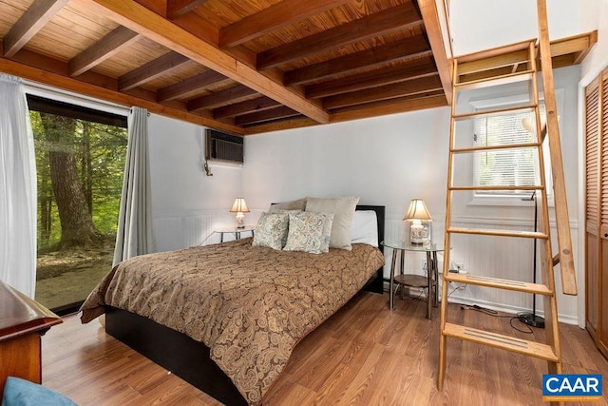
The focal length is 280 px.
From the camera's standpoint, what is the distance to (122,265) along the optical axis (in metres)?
2.19

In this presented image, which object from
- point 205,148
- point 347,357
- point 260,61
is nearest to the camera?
point 347,357

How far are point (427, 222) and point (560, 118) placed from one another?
4.79ft

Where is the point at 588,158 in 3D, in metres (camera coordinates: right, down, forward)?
(2.32, -0.36, 2.28)

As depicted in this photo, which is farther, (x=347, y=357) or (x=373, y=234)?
(x=373, y=234)

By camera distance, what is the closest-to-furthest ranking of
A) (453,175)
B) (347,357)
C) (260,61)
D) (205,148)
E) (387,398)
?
1. (387,398)
2. (347,357)
3. (260,61)
4. (453,175)
5. (205,148)

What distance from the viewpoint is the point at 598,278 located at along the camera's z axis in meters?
2.05

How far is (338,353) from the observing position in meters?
2.03

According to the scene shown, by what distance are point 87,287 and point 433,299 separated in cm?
363

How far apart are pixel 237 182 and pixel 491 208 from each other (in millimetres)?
3451

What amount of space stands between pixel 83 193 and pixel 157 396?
2250mm

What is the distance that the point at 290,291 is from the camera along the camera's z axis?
68.2 inches

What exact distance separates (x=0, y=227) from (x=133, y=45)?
1.79 meters

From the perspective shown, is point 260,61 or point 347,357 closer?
point 347,357

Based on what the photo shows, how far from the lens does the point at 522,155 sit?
2.69 m

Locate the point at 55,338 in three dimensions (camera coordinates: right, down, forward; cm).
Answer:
(-196, 107, 221)

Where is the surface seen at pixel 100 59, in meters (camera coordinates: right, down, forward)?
(-1.64, -1.15, 2.24)

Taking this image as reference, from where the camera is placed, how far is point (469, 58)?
7.64ft

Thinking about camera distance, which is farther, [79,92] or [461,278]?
[79,92]

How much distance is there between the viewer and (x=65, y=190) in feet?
8.98

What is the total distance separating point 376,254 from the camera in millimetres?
2986

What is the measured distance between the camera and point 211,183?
4.08 meters

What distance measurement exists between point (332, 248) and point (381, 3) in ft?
6.67
